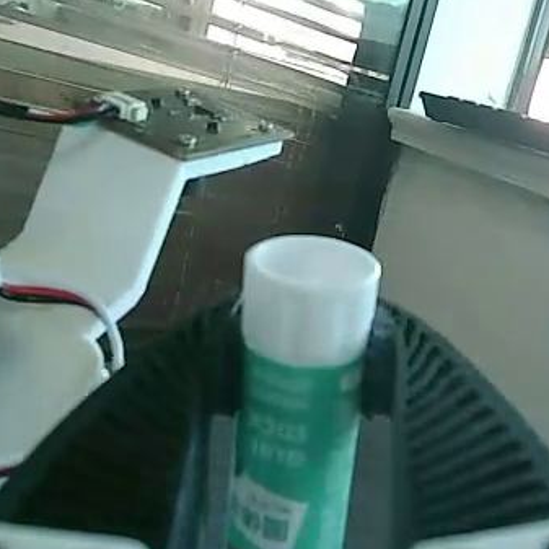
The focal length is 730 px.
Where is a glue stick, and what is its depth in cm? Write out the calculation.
Position in the image: (310, 287)
Edge pixels: (242, 398), (358, 405)
Span in pixels = sqrt((358 - 242)^2 + (405 - 398)^2) = 116 px
Actual span ≈ 1.8 cm
Distance from the camera = focal length * actual span / span in pixels = 730 * 1.8 / 116 = 11.3 cm
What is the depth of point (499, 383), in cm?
60.9
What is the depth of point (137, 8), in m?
0.615
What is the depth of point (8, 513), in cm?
7.7
